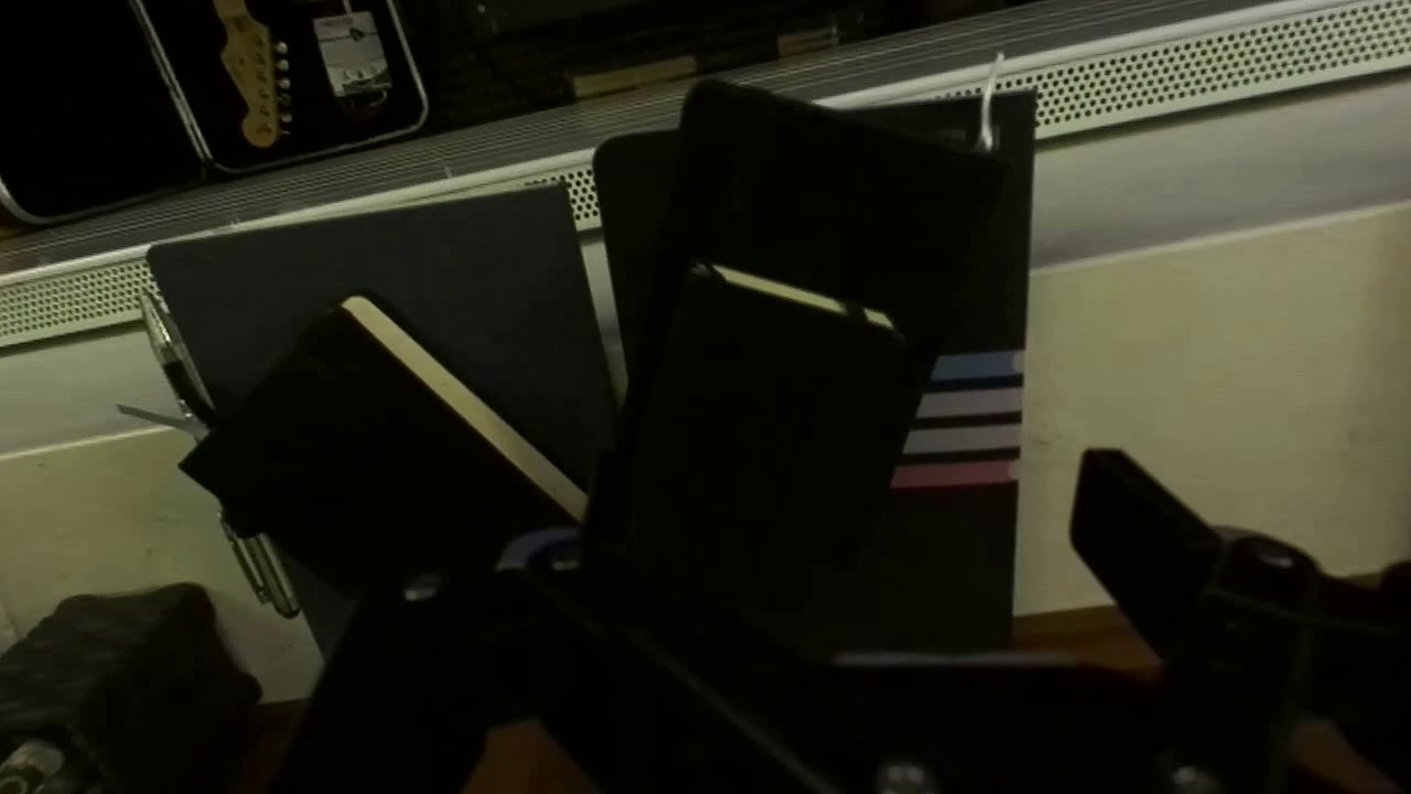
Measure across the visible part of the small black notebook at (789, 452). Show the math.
Actual size ≈ 8.2 cm
Opposite edges: (644, 408), (889, 483)
Apparent size = √((889 − 644)² + (483 − 408)²) = 256 px
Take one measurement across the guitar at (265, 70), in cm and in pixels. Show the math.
Actual size ≈ 8.6 cm
Opposite edges: (229, 75), (287, 68)
Apparent size = √((287 − 229)² + (75 − 68)²) = 58 px
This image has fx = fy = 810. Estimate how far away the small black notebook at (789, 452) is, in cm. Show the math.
Depth = focal length × actual size / apparent size = 810 × 8.2 / 256 = 25.9 cm
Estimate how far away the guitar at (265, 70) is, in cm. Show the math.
Depth = focal length × actual size / apparent size = 810 × 8.6 / 58 = 120.1 cm
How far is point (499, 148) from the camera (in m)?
1.133
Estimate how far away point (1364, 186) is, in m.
0.265
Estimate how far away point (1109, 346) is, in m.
0.271
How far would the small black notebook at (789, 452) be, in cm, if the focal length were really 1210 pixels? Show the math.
Depth = focal length × actual size / apparent size = 1210 × 8.2 / 256 = 38.8 cm
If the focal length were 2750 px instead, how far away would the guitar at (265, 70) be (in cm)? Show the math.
Depth = focal length × actual size / apparent size = 2750 × 8.6 / 58 = 407.8 cm
